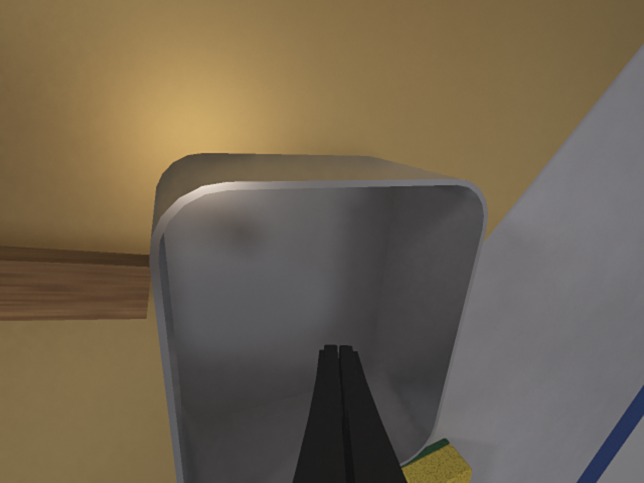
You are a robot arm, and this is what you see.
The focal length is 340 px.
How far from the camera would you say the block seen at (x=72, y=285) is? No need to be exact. 5 in
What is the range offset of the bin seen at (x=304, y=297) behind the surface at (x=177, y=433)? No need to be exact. 3 in
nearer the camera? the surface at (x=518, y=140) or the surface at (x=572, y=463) The surface at (x=518, y=140)
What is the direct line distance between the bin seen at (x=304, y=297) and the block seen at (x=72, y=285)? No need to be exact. 4 in
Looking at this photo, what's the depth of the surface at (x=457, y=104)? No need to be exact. 8 in
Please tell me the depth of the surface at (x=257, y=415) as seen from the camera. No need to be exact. 8 in
